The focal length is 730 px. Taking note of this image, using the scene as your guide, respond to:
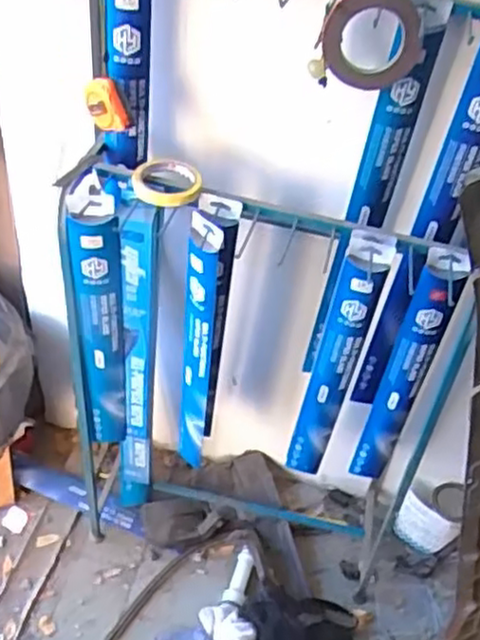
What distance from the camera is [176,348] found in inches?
60.65

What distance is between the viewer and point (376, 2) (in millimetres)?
904

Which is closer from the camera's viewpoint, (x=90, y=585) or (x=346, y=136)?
(x=346, y=136)

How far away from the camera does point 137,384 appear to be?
1.258 meters

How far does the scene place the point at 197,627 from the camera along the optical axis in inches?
55.40

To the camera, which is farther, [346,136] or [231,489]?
[231,489]

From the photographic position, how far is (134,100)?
1.065 meters

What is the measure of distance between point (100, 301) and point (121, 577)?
0.685 metres

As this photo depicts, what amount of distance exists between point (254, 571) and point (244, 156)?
33.06 inches

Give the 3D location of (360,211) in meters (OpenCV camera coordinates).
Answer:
(0.190, -0.168, 1.146)

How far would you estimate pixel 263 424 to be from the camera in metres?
1.602

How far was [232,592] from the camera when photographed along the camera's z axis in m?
1.462

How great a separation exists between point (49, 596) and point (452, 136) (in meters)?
1.150

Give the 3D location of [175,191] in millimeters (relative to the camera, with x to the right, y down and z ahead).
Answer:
(-91, -179, 1029)

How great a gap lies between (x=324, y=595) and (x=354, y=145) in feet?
3.092

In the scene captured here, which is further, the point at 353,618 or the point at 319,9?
the point at 353,618

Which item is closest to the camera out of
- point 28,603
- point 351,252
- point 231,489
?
point 351,252

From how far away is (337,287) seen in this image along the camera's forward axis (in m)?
1.052

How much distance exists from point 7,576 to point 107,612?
223 millimetres

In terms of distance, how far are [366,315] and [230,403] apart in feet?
1.901

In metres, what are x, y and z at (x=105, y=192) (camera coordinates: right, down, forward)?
(-0.192, -0.181, 1.051)

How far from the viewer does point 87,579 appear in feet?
4.872

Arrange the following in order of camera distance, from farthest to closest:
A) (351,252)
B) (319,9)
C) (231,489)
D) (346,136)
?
(231,489) → (346,136) → (351,252) → (319,9)
